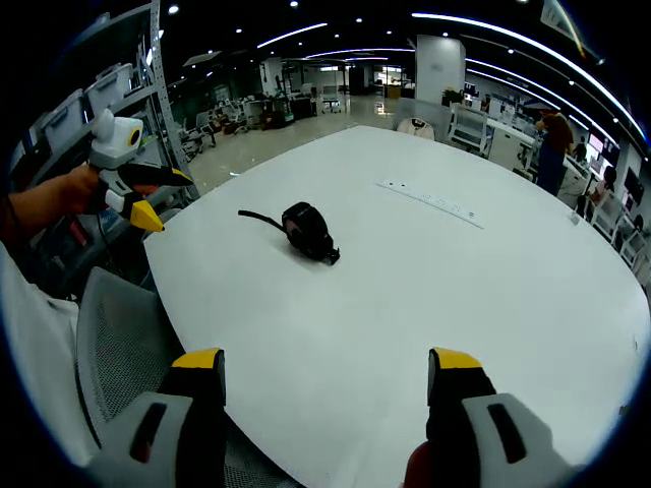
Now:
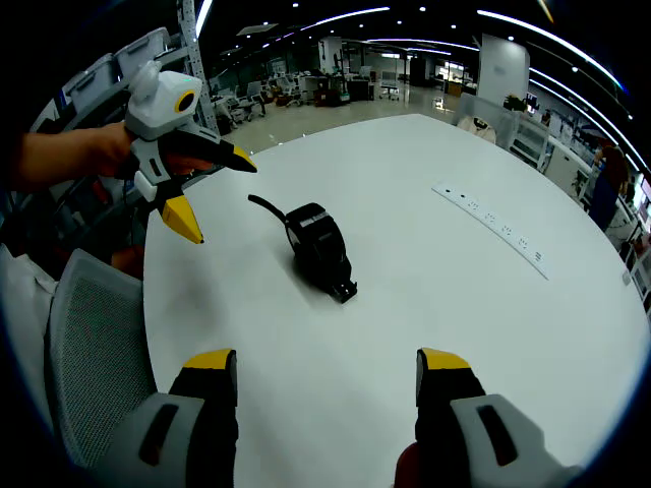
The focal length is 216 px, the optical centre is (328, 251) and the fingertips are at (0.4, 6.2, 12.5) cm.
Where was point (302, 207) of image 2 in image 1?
[293, 206]
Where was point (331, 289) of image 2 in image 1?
[322, 257]
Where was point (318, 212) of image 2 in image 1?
[306, 206]
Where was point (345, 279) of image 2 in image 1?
[330, 248]
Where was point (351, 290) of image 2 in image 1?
[335, 254]
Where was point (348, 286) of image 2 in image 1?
[333, 253]
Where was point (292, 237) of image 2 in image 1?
[290, 226]
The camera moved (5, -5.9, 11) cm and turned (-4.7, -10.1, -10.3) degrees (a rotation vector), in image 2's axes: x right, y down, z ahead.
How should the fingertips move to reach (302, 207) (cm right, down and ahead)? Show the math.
Same point in image 1: (293, 206)
Lens distortion: small
Without the rotation = (293, 206) rotated by (4.7, 10.1, 10.3) degrees = (341, 186)
Disparity in x = 341 - 302 = 39 px
Pixels from centre = 341 - 328 = 13 px
Depth = (focal length × move right - pixels from centre × move ahead) / disparity = (216 × 5 - 13 × 11) / 39 = (1080 - 143) / 39 = 937 / 39 = 24.0 cm
Right of the camera = (x - centre x) × depth / focal length = (302 - 328) × 24.0 / 216 = -2.9 cm
Down from the camera = (y - centre y) × depth / focal length = (207 - 251) × 24.0 / 216 = -4.9 cm
Offset = (right, down, depth) - fingertips = (-2.9, -4.9, 24.0) - (0.4, 6.2, 12.5) = (-3.3, -11.1, 11.5) cm
Between the fingers? no
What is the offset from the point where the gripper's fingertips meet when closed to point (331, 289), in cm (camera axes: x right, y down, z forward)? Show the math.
Same point in image 1: (322, 257)
Lens distortion: small
Without the rotation = (322, 257) rotated by (4.7, 10.1, 10.3) degrees = (361, 242)
Disparity in y = 242 - 289 = -47 px
Pixels from centre = 242 - 251 = -9 px
Depth = (focal length × move down - pixels from centre × move ahead) / disparity = (216 × (-5.9) - (-9) × 11) / (-47) = (-1274.4 - (-99)) / (-47) = -1175.4 / (-47) = 25.0 cm
Right of the camera = (x - centre x) × depth / focal length = (331 - 328) × 25.0 / 216 = 0.3 cm
Down from the camera = (y - centre y) × depth / focal length = (289 - 251) × 25.0 / 216 = 4.4 cm
Offset = (right, down, depth) - fingertips = (0.3, 4.4, 25.0) - (0.4, 6.2, 12.5) = (-0.1, -1.8, 12.5) cm
Between the fingers? no
